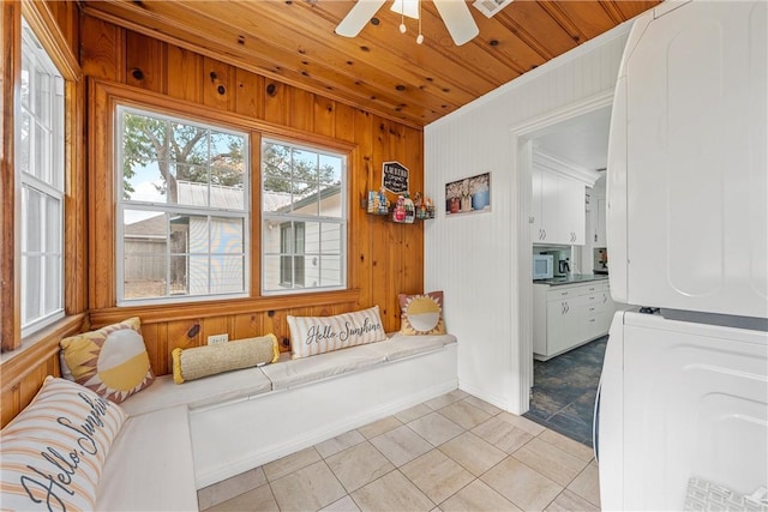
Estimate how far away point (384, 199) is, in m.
2.745
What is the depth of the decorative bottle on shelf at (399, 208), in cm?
282.0
